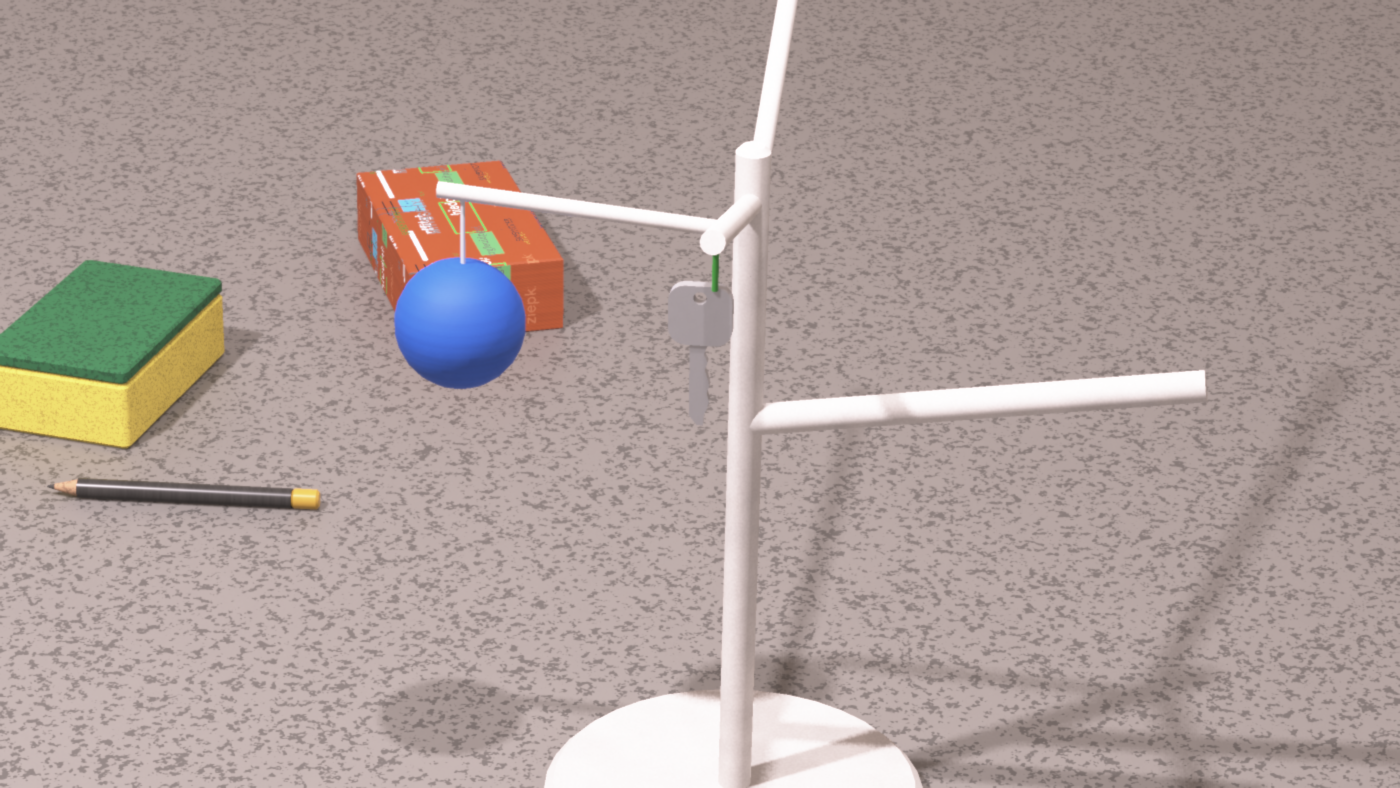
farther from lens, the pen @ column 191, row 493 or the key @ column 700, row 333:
The pen.
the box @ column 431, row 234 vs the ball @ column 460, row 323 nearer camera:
The ball.
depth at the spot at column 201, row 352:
1.52 metres.
